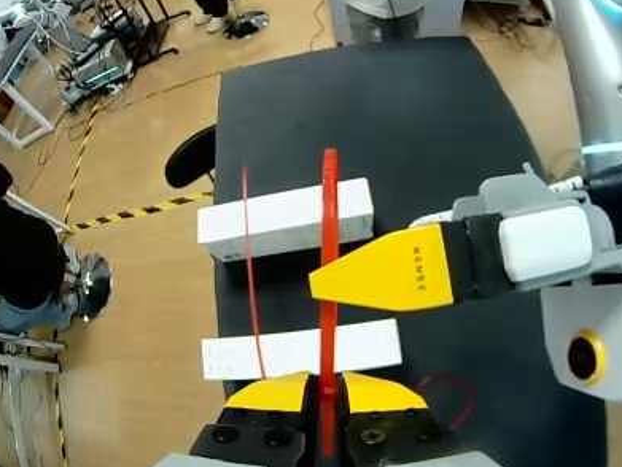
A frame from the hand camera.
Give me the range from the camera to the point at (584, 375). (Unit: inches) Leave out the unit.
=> 4.3
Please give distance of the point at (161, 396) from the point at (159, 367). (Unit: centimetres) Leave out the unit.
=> 13.5
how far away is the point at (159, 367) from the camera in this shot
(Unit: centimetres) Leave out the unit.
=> 134.9
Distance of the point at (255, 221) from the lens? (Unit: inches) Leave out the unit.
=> 20.2
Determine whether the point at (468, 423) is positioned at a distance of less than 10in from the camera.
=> Nope.
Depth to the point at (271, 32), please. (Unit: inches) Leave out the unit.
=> 79.9
